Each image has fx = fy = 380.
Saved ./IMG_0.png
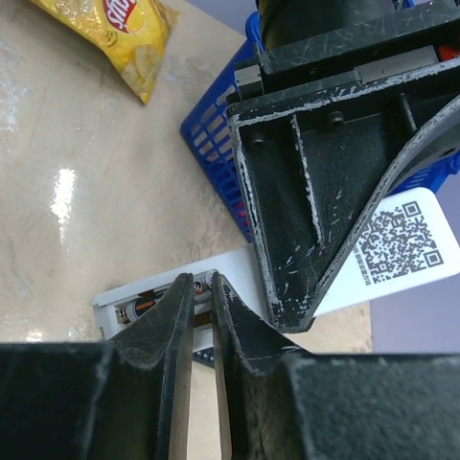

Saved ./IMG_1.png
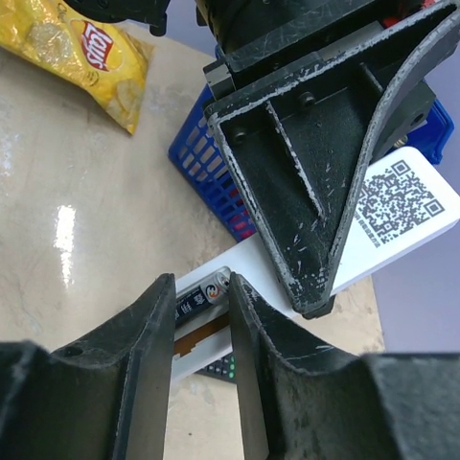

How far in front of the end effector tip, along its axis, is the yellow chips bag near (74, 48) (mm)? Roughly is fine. ~388mm.
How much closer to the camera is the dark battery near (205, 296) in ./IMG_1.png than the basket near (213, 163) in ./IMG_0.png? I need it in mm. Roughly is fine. 360mm.
